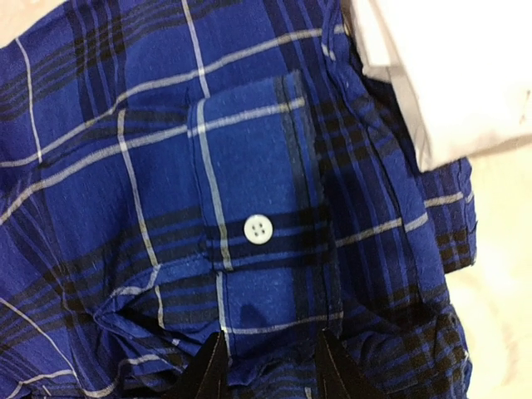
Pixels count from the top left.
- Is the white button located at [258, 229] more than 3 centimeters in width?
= No
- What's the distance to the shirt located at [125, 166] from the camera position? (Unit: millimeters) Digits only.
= 115
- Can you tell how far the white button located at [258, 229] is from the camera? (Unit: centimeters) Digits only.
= 12.3
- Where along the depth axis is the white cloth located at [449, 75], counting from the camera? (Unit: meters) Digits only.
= 0.082
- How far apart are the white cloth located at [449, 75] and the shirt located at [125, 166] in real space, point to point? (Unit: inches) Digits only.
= 5.4
